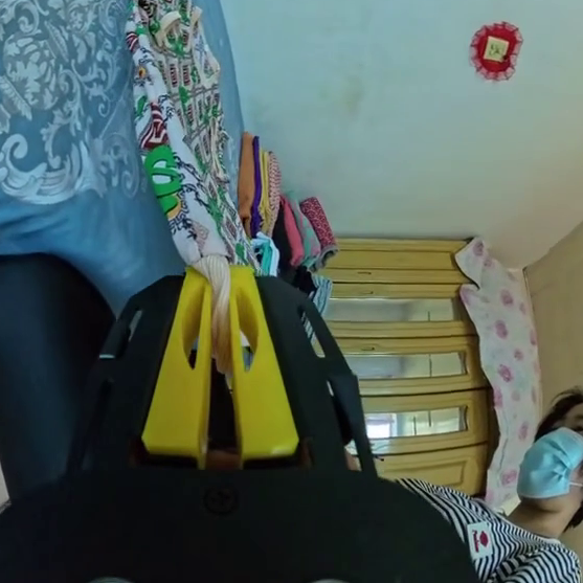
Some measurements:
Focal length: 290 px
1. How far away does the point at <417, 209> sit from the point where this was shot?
Roughly 229 cm.
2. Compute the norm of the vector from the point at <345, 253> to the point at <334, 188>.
I'd say 68 cm.
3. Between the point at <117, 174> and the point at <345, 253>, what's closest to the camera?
That would be the point at <117, 174>.
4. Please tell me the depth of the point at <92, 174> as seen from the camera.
27 cm.
